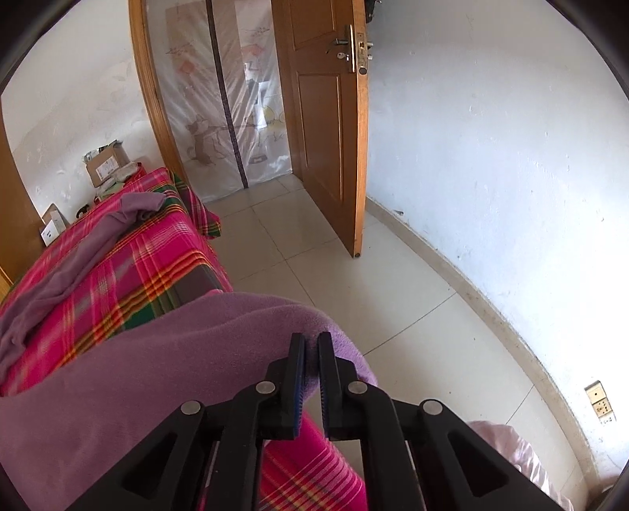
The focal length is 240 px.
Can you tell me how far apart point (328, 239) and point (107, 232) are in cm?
113.2

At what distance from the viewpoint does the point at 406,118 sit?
904mm

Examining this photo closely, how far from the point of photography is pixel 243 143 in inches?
62.65

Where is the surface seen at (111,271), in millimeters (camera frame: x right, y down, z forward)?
(-252, 13, 222)

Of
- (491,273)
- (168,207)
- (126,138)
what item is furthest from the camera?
(126,138)

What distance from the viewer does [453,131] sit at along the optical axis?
717 mm

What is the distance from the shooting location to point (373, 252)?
1.214 metres

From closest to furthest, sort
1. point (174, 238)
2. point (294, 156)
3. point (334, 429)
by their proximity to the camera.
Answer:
point (334, 429) < point (174, 238) < point (294, 156)

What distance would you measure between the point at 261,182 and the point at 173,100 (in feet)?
3.202

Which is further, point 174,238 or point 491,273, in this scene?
point 491,273

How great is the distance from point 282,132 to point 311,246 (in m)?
1.020

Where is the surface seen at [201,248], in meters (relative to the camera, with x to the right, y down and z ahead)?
(-0.122, -0.009, 0.242)

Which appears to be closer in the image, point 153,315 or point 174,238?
point 153,315

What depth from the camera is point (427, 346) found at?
0.841m

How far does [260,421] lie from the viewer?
0.201ft

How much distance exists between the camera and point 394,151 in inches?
42.42

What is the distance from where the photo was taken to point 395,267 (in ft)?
3.712

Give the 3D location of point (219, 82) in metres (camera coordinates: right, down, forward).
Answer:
(-0.619, -1.167, 1.211)

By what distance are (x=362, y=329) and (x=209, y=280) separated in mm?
831

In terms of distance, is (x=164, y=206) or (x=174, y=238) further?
(x=164, y=206)

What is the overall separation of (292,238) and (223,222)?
530 mm

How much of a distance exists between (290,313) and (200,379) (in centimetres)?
6.8

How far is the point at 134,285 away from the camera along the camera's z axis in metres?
0.201
